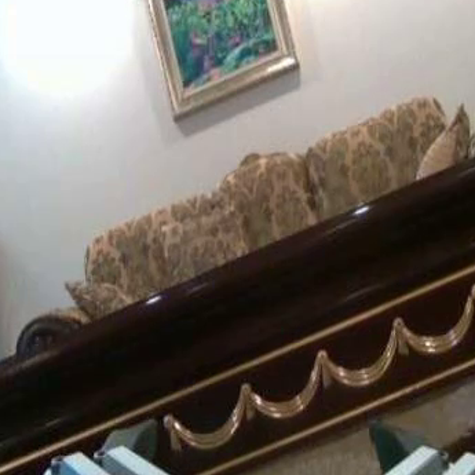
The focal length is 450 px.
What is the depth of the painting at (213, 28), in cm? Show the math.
Actual span ≈ 77.6 cm
Edges: (157, 43), (284, 11)
Span in pixels = sqrt((284 - 157)^2 + (43 - 11)^2) = 131 px
Depth = focal length * actual span / span in pixels = 450 * 77.6 / 131 = 266.6 cm
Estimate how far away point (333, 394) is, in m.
0.615
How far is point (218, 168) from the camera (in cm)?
268.5
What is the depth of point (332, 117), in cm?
266.4
